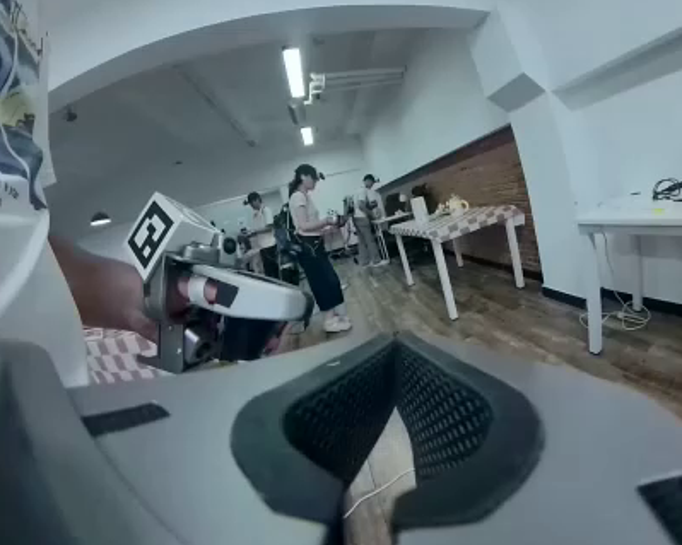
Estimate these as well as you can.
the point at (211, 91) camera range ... 3.37 metres
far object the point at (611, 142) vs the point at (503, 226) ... The point at (503, 226)
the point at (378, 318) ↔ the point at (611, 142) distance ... 2.45 metres
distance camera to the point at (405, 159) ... 4.02 metres
